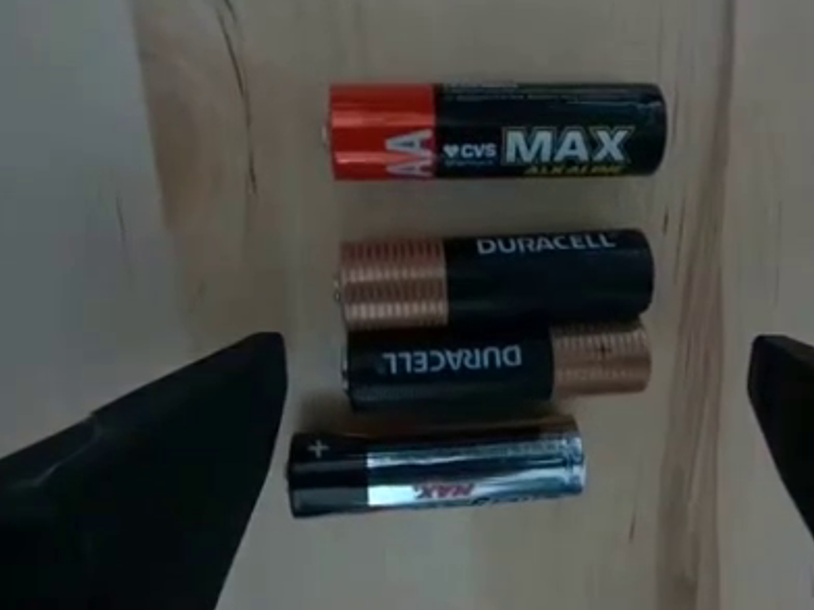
<question>The red-ended battery @ (451, 129) is the target. How far do I shift sideways and vertically to align (mm)?</question>
<answer>left: 11 mm, up: 38 mm</answer>
<question>How far vertically does the black AA battery @ (557, 279) sit from the gripper's forward line, in the gripper's own frame (mm)?</question>
<answer>up: 14 mm</answer>
<question>how to center the jaws on the slim silver-and-black cylindrical battery @ (478, 465)? left or right, up or down, how much
I need it in mm.</question>
<answer>left: 7 mm, down: 19 mm</answer>
<question>Is the black AA battery @ (557, 279) left or right of the gripper, and by how much (mm)?</question>
<answer>right: 5 mm</answer>
